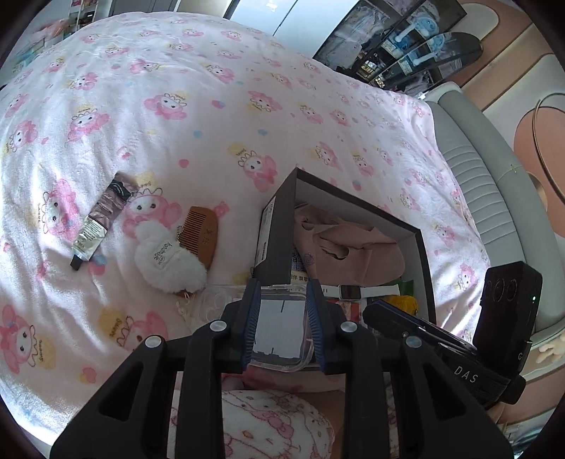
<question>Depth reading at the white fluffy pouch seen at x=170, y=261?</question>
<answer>21.2 cm</answer>
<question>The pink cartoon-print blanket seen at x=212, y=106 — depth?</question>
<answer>36.8 cm</answer>
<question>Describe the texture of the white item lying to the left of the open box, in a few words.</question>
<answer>soft and fluffy</answer>
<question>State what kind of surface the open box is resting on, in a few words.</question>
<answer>a pink and white cartoon-print cloth</answer>
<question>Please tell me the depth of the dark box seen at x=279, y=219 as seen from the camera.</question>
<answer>26.1 cm</answer>
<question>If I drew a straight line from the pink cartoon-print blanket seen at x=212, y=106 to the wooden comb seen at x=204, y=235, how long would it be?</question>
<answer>27.5 cm</answer>
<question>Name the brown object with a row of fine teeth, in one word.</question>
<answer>Comb</answer>
